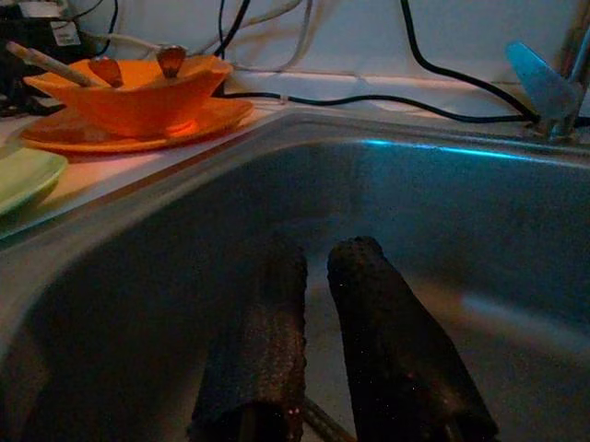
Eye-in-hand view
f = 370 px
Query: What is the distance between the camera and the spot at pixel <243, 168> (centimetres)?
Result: ~32.3 cm.
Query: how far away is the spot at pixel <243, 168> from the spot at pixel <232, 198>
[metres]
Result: ~0.029 m.
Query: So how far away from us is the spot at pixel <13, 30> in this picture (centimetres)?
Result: ~55.1 cm.
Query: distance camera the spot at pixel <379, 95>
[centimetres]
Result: ~43.2 cm.
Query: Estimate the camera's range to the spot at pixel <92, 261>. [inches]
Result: ~8.1 in.
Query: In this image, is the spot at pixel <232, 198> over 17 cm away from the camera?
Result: Yep.
